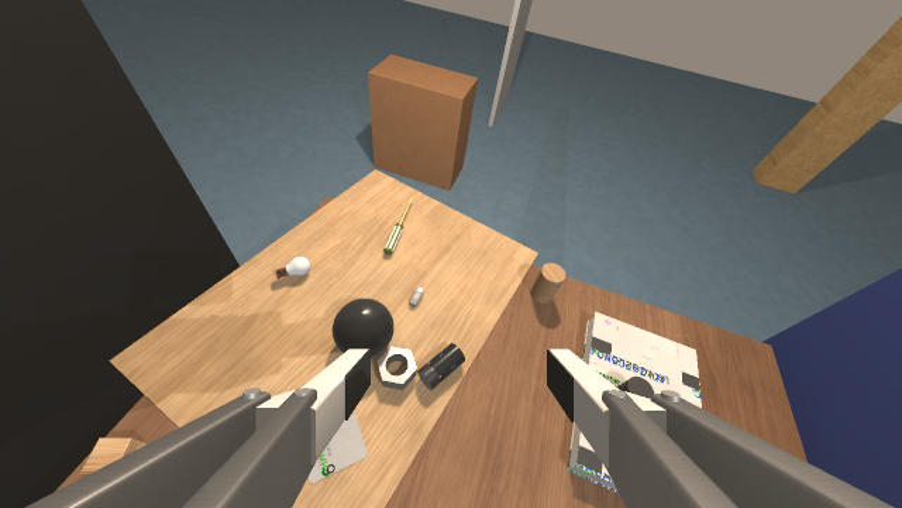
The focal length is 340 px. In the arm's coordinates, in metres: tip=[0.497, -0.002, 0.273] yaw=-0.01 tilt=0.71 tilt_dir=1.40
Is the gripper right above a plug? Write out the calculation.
Plug: pixel (416, 297)
Where the gripper would land if it went straight down: (426, 458)
Offset right in the picture: about -0.023 m
Offset up in the picture: about 0.181 m
Picture right, in the arm's axes = (cos(yaw), sin(yaw)) = (cos(-0.01), sin(-0.01)) = (1.000, -0.010)
Picture up, in the arm's axes = (-sin(yaw), cos(yaw)) = (0.010, 1.000)
Move = offset right * picture right + offset up * picture up = -0.023 * (1.000, -0.010) + 0.181 * (0.010, 1.000) = (-0.021, 0.181) m
New position = tip + move = (0.497, -0.002) + (-0.021, 0.181) = (0.476, 0.179) m
Length of the move = sqrt((-0.021)^2 + 0.181^2) = 0.182 m
Lined up (within 0.02 m)? 0.182 >= 0.02, so no
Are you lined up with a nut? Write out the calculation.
Nut: pixel (392, 357)
Where the gripper would land if it went straight down: (426, 458)
Offset right in the picture: about -0.044 m
Offset up in the picture: about 0.096 m
Picture right, in the arm's axes = (cos(yaw), sin(yaw)) = (cos(-0.01), sin(-0.01)) = (1.000, -0.010)
Picture up, in the arm's axes = (-sin(yaw), cos(yaw)) = (0.010, 1.000)
Move = offset right * picture right + offset up * picture up = -0.044 * (1.000, -0.010) + 0.096 * (0.010, 1.000) = (-0.043, 0.096) m
New position = tip + move = (0.497, -0.002) + (-0.043, 0.096) = (0.454, 0.094) m
Length of the move = sqrt((-0.043)^2 + 0.096^2) = 0.105 m
Lined up (within 0.02 m)? 0.105 >= 0.02, so no
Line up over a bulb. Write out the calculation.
Bulb: pixel (295, 268)
Where the gripper would land if it went straight down: (426, 458)
Offset right in the picture: about -0.180 m
Offset up in the picture: about 0.202 m
Picture right, in the arm's axes = (cos(yaw), sin(yaw)) = (cos(-0.01), sin(-0.01)) = (1.000, -0.010)
Picture up, in the arm's axes = (-sin(yaw), cos(yaw)) = (0.010, 1.000)
Move = offset right * picture right + offset up * picture up = -0.180 * (1.000, -0.010) + 0.202 * (0.010, 1.000) = (-0.178, 0.204) m
New position = tip + move = (0.497, -0.002) + (-0.178, 0.204) = (0.319, 0.202) m
Length of the move = sqrt((-0.178)^2 + 0.204^2) = 0.271 m
Lined up already (within 0.02 m)? 0.271 >= 0.02, so no
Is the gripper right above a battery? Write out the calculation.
Battery: pixel (441, 366)
Where the gripper would land if it went straight down: (426, 458)
Offset right in the picture: about 0.011 m
Offset up in the picture: about 0.084 m
Picture right, in the arm's axes = (cos(yaw), sin(yaw)) = (cos(-0.01), sin(-0.01)) = (1.000, -0.010)
Picture up, in the arm's axes = (-sin(yaw), cos(yaw)) = (0.010, 1.000)
Move = offset right * picture right + offset up * picture up = 0.011 * (1.000, -0.010) + 0.084 * (0.010, 1.000) = (0.012, 0.084) m
New position = tip + move = (0.497, -0.002) + (0.012, 0.084) = (0.509, 0.082) m
Length of the move = sqrt(0.012^2 + 0.084^2) = 0.085 m
Lined up (within 0.02 m)? 0.085 >= 0.02, so no
